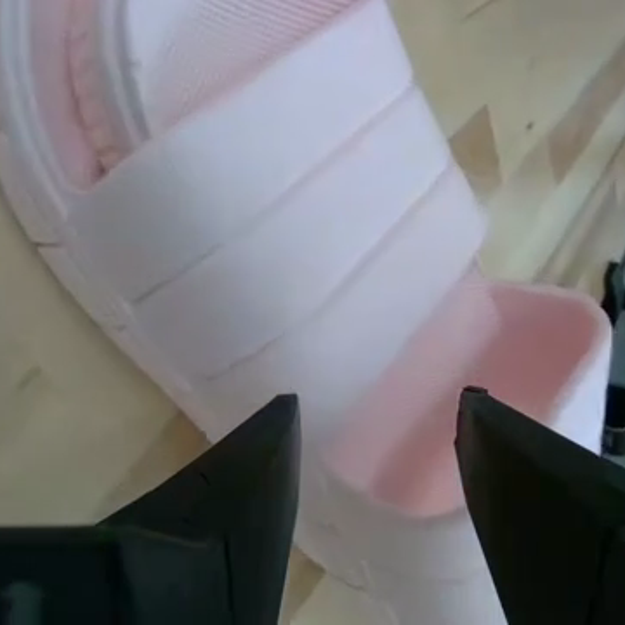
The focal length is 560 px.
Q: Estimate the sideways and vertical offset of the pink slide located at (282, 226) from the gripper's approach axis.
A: 19 mm left, 33 mm up
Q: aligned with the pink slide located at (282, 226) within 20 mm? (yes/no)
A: no
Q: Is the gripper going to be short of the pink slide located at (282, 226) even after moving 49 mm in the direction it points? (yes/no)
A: no
